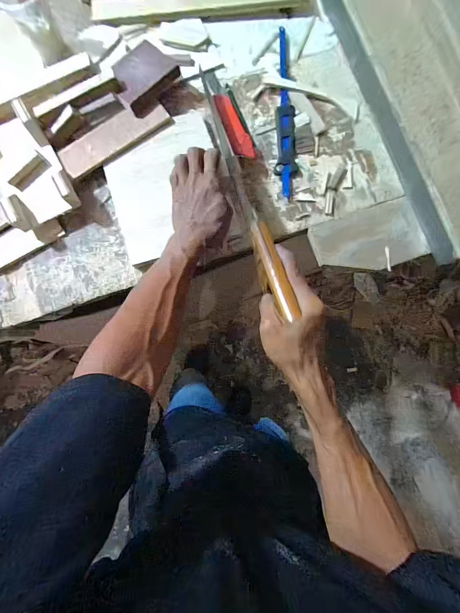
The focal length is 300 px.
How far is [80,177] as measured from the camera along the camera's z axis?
0.45 m

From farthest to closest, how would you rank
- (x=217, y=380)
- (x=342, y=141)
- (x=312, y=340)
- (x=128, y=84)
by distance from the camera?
(x=217, y=380), (x=342, y=141), (x=128, y=84), (x=312, y=340)

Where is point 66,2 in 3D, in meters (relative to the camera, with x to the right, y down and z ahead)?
(-0.280, -0.520, 0.507)

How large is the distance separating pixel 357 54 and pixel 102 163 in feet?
1.51

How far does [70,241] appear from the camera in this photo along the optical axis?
1.514ft

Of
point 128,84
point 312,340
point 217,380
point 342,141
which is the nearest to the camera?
point 312,340

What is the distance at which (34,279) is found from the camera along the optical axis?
0.45m

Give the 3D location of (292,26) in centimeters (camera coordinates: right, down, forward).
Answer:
(10.9, -48.8, 51.7)

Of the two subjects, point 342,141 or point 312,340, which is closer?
point 312,340

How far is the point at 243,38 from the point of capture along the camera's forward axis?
0.52 meters

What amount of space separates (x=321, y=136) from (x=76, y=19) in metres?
0.46

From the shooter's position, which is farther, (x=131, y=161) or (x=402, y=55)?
(x=402, y=55)

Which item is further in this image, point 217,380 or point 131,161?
point 217,380

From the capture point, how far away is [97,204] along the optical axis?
0.47 m

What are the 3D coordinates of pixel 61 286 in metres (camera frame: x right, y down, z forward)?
(-0.257, -0.030, 0.453)

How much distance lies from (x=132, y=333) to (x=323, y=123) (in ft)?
1.52

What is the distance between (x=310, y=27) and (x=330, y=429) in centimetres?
65.5

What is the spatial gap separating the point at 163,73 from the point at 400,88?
39.1 centimetres

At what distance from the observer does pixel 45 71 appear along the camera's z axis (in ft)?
1.61

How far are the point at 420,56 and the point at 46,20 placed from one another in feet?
1.95

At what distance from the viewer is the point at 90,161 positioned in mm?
454

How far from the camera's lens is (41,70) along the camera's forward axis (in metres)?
0.49

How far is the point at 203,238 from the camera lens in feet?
1.30
